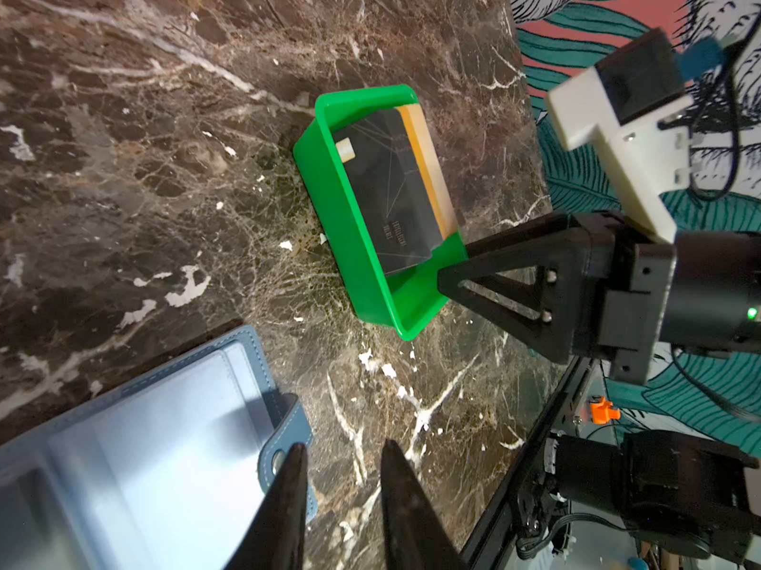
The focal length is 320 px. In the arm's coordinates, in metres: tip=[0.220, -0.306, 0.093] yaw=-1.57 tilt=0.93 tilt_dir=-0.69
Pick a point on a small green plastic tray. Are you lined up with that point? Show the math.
Small green plastic tray: pixel (409, 289)
Spot straight below the gripper: (235, 417)
Error right in the picture ~ 0.114 m
Error up in the picture ~ 0.066 m
Picture right, in the arm's axes = (cos(yaw), sin(yaw)) = (cos(-1.57), sin(-1.57)) = (0.001, -1.000)
Picture up, in the arm's axes = (-sin(yaw), cos(yaw)) = (1.000, 0.001)
Move = error right * picture right + error up * picture up = 0.114 * (0.001, -1.000) + 0.066 * (1.000, 0.001) = (0.066, -0.114) m
Target = tip + move = (0.220, -0.306) + (0.066, -0.114) = (0.286, -0.420) m
Length of the move = sqrt(0.066**2 + (-0.114)**2) = 0.132 m
Lined up (within 0.02 m)? 0.132 >= 0.02, so no
